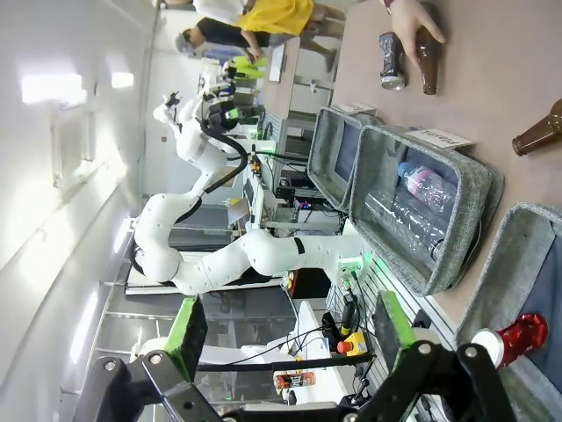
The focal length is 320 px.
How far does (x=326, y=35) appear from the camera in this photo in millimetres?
2142

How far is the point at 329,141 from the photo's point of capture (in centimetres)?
96.0

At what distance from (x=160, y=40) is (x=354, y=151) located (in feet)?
16.780

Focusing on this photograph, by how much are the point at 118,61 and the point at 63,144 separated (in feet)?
6.108

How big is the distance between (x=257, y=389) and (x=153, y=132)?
4.333m

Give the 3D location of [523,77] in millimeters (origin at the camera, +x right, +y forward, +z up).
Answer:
(349, 333, 201)

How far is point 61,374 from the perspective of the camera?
201.9 cm

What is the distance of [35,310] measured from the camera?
1815 millimetres

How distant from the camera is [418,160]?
583 millimetres

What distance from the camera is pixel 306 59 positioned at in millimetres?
2234

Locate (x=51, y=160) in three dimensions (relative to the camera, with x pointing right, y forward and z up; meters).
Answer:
(-1.943, 2.175, 0.480)

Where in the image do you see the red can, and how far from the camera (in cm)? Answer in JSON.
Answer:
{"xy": [514, 338], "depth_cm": 27.7}

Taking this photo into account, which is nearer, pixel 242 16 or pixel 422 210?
pixel 422 210

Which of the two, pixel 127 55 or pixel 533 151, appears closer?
pixel 533 151

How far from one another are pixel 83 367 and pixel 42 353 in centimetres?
70.3

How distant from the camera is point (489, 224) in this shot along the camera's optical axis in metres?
0.415

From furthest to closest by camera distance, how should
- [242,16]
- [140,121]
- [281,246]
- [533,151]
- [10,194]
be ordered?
1. [140,121]
2. [242,16]
3. [10,194]
4. [281,246]
5. [533,151]

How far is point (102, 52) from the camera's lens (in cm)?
299.6
